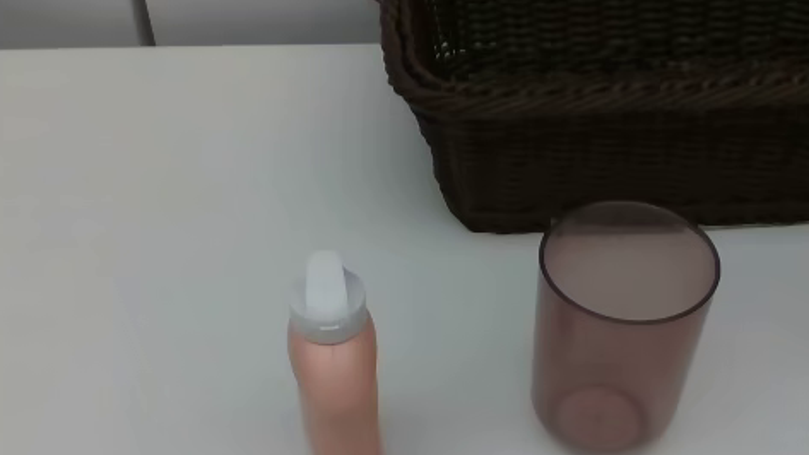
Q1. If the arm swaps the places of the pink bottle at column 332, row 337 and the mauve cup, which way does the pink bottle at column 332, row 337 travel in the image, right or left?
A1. right

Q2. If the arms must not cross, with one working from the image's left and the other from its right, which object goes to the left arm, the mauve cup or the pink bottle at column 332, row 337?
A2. the pink bottle

